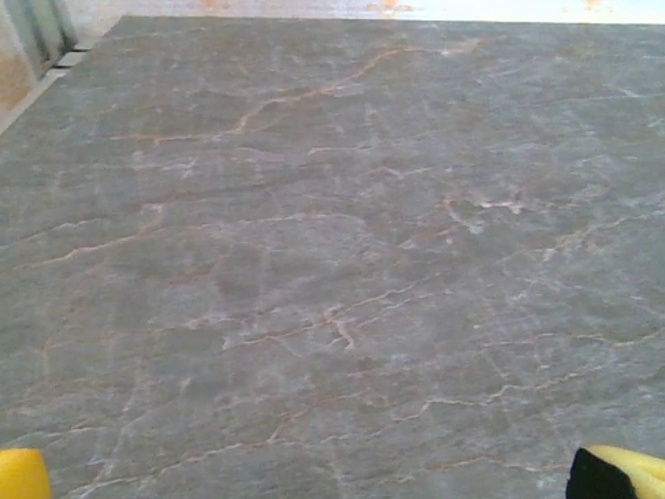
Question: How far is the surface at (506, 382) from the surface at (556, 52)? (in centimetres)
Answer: Somewhere around 27.1 centimetres.

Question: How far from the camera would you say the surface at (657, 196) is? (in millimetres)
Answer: That's 269 millimetres.

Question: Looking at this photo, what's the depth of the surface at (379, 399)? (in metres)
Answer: Around 0.190 metres.

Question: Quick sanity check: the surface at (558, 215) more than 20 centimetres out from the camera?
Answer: yep

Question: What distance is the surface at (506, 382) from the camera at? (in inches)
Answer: Its depth is about 7.7 inches.

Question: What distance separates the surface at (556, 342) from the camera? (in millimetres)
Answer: It's about 208 millimetres away.

